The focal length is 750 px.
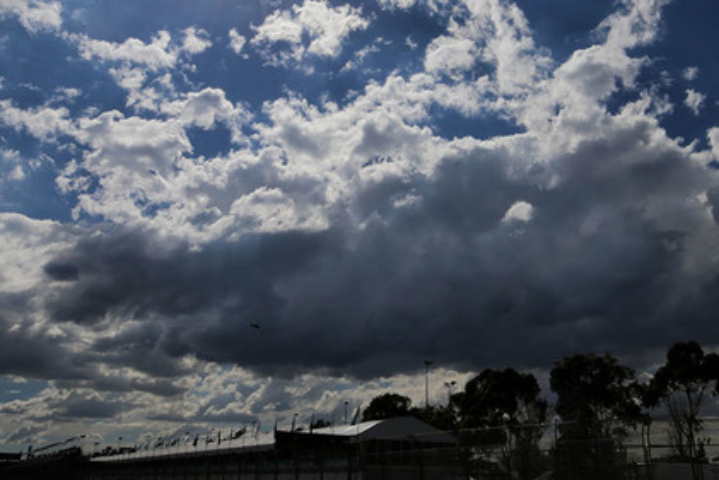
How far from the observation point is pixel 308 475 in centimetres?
3804

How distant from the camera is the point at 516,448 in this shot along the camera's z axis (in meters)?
24.1

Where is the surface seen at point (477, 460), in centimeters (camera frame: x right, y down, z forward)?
(386, 719, 2567)

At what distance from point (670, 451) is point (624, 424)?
163 cm

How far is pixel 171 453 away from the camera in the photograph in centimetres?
7699

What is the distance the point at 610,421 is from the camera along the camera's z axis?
21.4m

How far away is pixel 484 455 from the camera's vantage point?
25.3 meters

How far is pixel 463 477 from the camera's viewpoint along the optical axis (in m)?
26.4

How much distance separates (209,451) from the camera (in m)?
64.8

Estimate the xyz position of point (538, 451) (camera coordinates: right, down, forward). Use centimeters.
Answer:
(537, 629, 2342)

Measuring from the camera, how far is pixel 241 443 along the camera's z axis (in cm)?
6298

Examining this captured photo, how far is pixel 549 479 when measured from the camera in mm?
23239

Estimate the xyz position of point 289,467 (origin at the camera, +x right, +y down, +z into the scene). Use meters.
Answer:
(-3.72, 11.72, 40.26)
